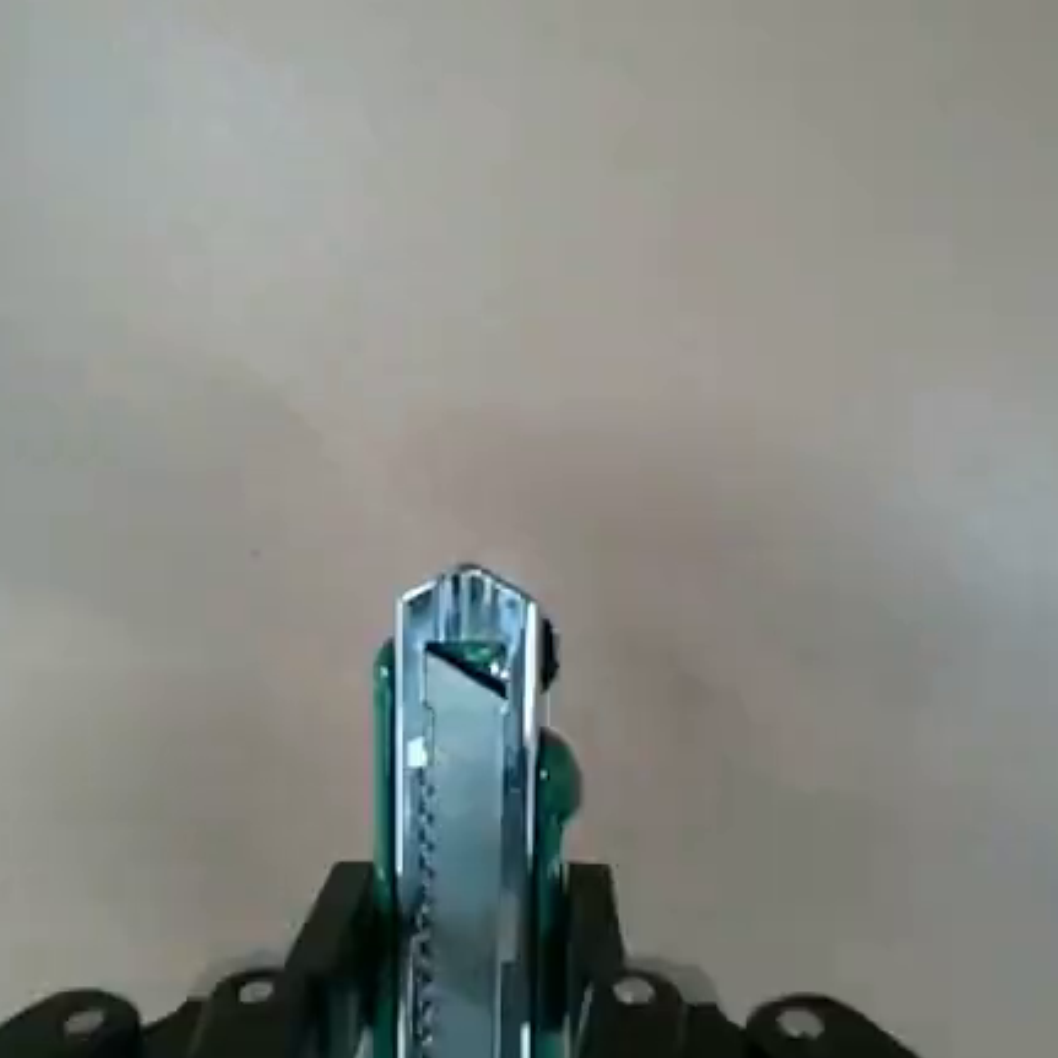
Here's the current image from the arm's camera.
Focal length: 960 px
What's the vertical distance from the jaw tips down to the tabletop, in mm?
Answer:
125
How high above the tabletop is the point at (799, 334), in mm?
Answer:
0
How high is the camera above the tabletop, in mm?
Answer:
262
